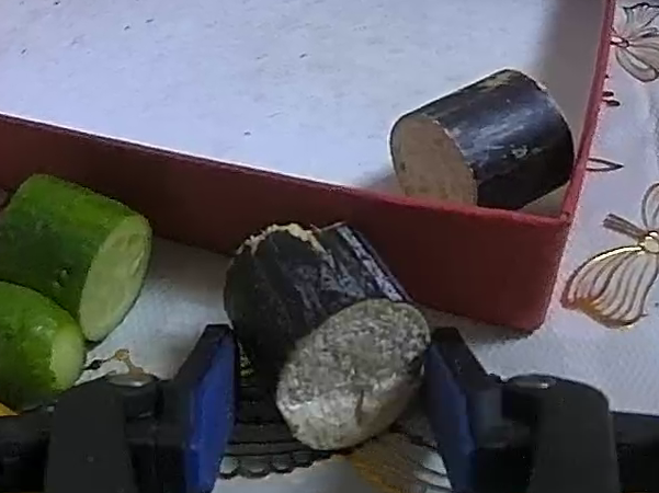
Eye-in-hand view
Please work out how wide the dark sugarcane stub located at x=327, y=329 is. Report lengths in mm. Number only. 29
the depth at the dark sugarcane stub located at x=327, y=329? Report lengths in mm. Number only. 129
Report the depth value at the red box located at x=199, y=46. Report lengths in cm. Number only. 28.9
